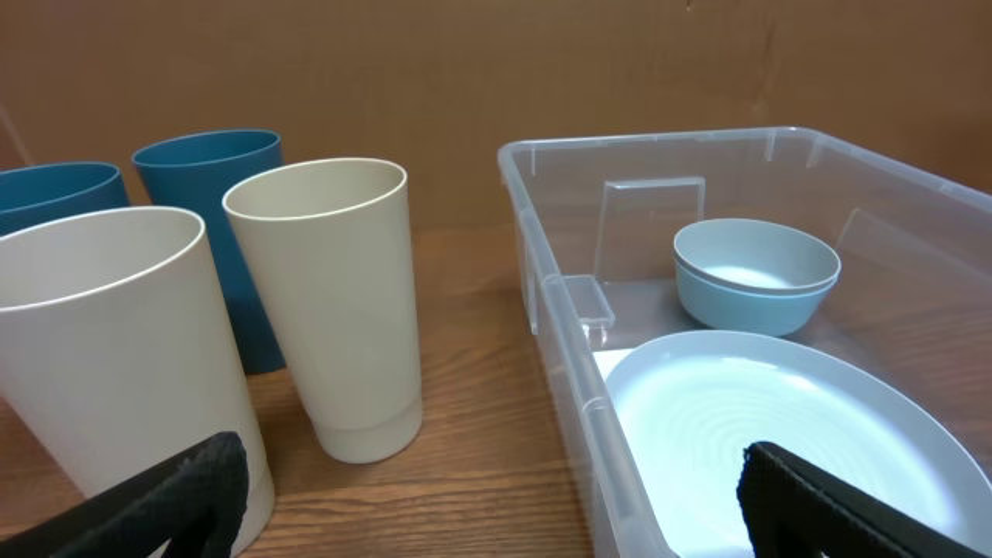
Relative to my fingers, the pale blue bowl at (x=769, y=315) is on my right.
The lateral shift required before the jaws line up with the container at (x=608, y=192) is 9.7cm to the right.
For alignment with the plate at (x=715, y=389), the direction of travel is right.
